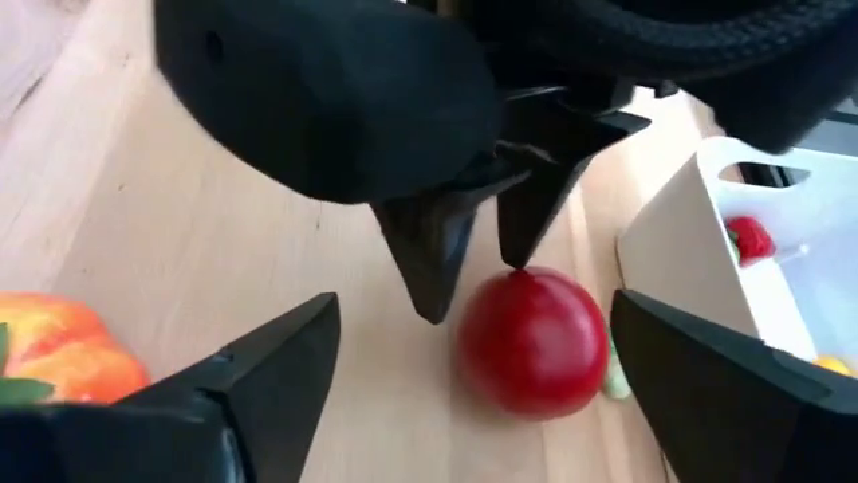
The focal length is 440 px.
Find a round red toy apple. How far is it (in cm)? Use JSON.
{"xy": [531, 342], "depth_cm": 18.1}
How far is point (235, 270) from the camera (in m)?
0.222
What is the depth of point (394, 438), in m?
0.203
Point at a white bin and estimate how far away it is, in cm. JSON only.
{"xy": [784, 299], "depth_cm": 28.8}
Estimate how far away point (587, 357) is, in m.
0.181
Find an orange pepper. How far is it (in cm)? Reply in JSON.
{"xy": [63, 353], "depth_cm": 14.1}
